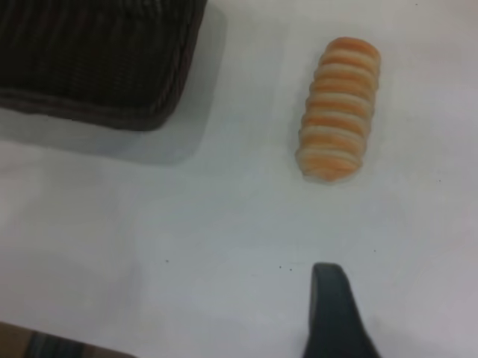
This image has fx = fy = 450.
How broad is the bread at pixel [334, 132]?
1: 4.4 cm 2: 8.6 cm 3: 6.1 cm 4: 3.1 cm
3: 6.1 cm
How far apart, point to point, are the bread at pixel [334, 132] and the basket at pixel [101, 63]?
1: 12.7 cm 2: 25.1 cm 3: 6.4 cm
2: 25.1 cm
